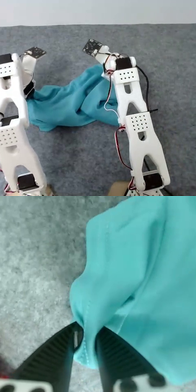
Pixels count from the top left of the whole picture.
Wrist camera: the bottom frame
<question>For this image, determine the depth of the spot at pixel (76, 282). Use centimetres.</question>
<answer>The distance from the camera to the spot at pixel (76, 282) is 13.7 centimetres.</answer>
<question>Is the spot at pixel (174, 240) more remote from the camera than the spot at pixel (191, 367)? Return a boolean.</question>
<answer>False</answer>
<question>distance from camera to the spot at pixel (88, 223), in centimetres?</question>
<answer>From the lens, the spot at pixel (88, 223) is about 12.4 centimetres away.</answer>
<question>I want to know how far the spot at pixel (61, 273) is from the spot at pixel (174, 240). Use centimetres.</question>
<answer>In the real scene, the spot at pixel (61, 273) and the spot at pixel (174, 240) are separated by 8.2 centimetres, point to point.</answer>
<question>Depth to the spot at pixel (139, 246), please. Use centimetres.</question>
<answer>The range from the camera to the spot at pixel (139, 246) is 11.9 centimetres.</answer>
